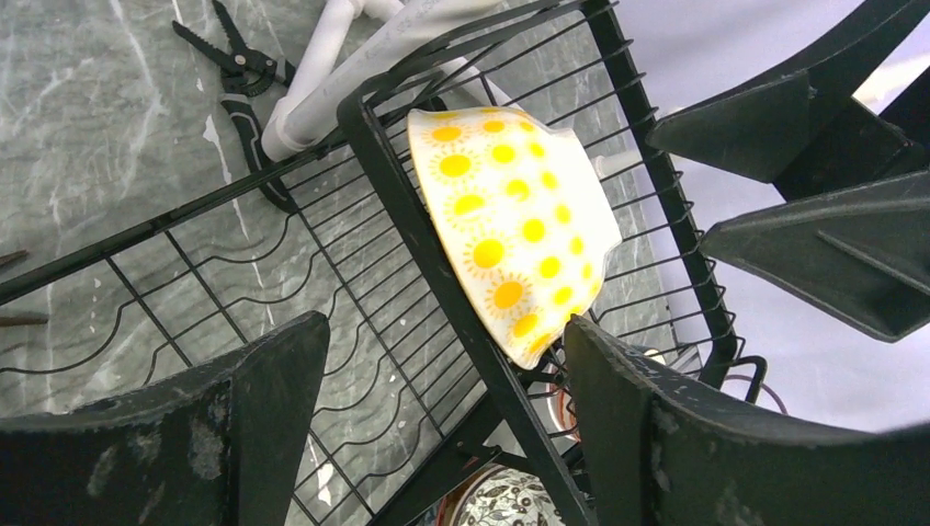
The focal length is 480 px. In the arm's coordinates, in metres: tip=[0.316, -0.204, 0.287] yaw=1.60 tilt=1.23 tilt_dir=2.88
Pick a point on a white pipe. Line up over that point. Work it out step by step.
White pipe: at (292, 125)
Spot straight below the gripper: (225, 352)
Error right in the picture ≈ 0.006 m
Error up in the picture ≈ 0.156 m
Picture right, in the arm's axes = (cos(yaw), sin(yaw)) = (cos(1.60), sin(1.60)) = (-0.029, 1.000)
Picture up, in the arm's axes = (-sin(yaw), cos(yaw)) = (-1.000, -0.029)
Move = error right · picture right + error up · picture up = 0.006 · (-0.029, 1.000) + 0.156 · (-1.000, -0.029) = (-0.156, 0.001) m
Goal = tip + move = (0.316, -0.204) + (-0.156, 0.001) = (0.160, -0.203) m
Length of the move = √((-0.156)² + 0.001²) = 0.156 m
Lined up to begin with (within 0.02 m)? 0.156 ≥ 0.02, so no
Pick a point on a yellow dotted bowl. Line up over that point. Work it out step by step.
Yellow dotted bowl: at (524, 224)
Spot straight below the gripper: (225, 352)
Error right in the picture ≈ 0.026 m
Error up in the picture ≈ 0.035 m
Picture right, in the arm's axes = (cos(yaw), sin(yaw)) = (cos(1.60), sin(1.60)) = (-0.029, 1.000)
Picture up, in the arm's axes = (-sin(yaw), cos(yaw)) = (-1.000, -0.029)
Move = error right · picture right + error up · picture up = 0.026 · (-0.029, 1.000) + 0.035 · (-1.000, -0.029) = (-0.036, 0.025) m
Goal = tip + move = (0.316, -0.204) + (-0.036, 0.025) = (0.280, -0.179) m
Length of the move = √((-0.036)² + 0.025²) = 0.044 m
Lined up to begin with (within 0.02 m)? 0.044 ≥ 0.02, so no
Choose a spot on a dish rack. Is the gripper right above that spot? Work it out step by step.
Dish rack: at (421, 380)
Spot straight below the gripper: (225, 352)
Error right in the picture ≈ 0.179 m
Error up in the picture ≈ -0.017 m
Picture right, in the arm's axes = (cos(yaw), sin(yaw)) = (cos(1.60), sin(1.60)) = (-0.029, 1.000)
Picture up, in the arm's axes = (-sin(yaw), cos(yaw)) = (-1.000, -0.029)
Move = error right · picture right + error up · picture up = 0.179 · (-0.029, 1.000) + (-0.017) · (-1.000, -0.029) = (0.012, 0.179) m
Goal = tip + move = (0.316, -0.204) + (0.012, 0.179) = (0.328, -0.025) m
Length of the move = √(0.012² + 0.179²) = 0.179 m
Lined up (within 0.02 m)? 0.179 ≥ 0.02, so no
